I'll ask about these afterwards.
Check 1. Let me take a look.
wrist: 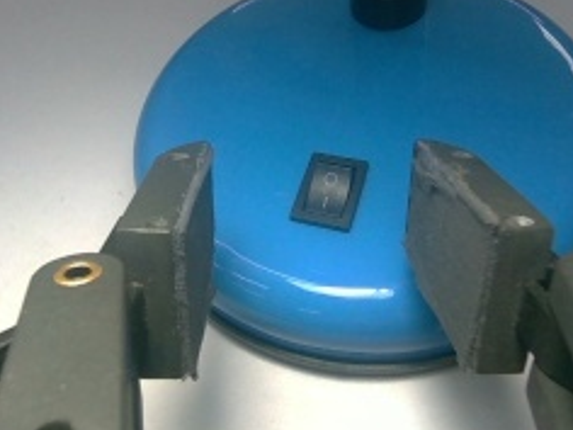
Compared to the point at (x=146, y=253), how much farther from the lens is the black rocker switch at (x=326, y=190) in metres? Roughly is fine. Just about 0.06 metres.
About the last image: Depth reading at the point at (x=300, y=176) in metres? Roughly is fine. Its depth is about 0.14 metres.
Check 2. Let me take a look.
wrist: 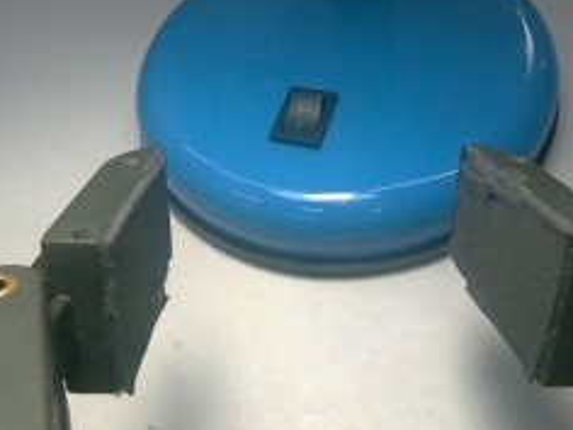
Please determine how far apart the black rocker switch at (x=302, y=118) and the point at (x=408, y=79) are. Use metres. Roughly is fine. They're about 0.04 metres apart.
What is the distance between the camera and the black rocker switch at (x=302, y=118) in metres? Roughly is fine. Around 0.15 metres.
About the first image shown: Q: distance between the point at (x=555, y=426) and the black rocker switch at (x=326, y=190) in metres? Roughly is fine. Close to 0.08 metres.
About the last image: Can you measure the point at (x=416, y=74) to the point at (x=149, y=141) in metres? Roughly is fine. Straight line: 0.09 metres.
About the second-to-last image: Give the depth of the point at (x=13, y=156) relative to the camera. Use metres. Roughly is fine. Approximately 0.19 metres.
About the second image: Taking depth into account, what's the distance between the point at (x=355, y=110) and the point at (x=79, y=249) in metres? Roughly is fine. About 0.10 metres.
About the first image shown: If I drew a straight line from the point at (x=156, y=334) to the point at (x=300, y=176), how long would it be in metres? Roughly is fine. Roughly 0.07 metres in a straight line.
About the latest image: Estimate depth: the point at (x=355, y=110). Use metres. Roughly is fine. The depth is 0.15 metres.
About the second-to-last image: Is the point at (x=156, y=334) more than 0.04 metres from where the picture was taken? yes
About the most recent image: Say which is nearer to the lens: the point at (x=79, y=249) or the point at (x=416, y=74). Closer: the point at (x=79, y=249)
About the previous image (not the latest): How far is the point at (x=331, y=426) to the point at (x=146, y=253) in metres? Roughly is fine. 0.08 metres or so.
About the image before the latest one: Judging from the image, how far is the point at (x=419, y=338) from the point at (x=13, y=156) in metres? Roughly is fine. Approximately 0.15 metres.
